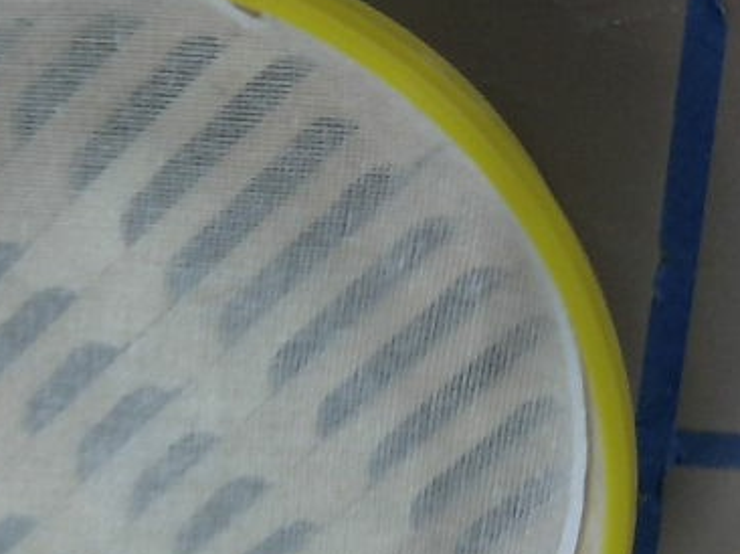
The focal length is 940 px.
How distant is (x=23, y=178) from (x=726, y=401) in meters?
0.176

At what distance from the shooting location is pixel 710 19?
21.0cm

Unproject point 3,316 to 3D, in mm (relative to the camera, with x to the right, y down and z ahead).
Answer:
(-85, 9, 220)

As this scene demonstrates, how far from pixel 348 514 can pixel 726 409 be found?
0.098 meters

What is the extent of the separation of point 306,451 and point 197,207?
0.205 feet

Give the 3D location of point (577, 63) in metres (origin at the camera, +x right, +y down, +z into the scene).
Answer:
(0.048, -0.049, 0.215)

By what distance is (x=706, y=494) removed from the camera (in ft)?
0.788

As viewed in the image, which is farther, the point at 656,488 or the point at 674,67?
the point at 656,488

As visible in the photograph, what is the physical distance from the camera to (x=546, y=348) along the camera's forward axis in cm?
20.1

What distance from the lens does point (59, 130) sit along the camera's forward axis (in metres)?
0.205

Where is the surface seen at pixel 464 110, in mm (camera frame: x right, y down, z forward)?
(17, -30, 169)

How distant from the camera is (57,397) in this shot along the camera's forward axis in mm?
225

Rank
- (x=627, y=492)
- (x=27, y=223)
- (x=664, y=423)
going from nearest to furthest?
(x=627, y=492)
(x=27, y=223)
(x=664, y=423)

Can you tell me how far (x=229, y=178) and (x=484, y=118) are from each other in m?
0.061

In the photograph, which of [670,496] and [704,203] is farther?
[670,496]

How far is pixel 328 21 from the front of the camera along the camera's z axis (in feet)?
0.549

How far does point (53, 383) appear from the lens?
22.4 centimetres

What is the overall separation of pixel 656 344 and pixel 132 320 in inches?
4.97

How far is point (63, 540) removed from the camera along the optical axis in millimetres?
234

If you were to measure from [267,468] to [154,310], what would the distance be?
0.046 m

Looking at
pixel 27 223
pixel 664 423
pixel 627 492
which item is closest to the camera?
pixel 627 492

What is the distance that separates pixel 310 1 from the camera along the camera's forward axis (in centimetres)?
16.9

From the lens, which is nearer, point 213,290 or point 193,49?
point 193,49
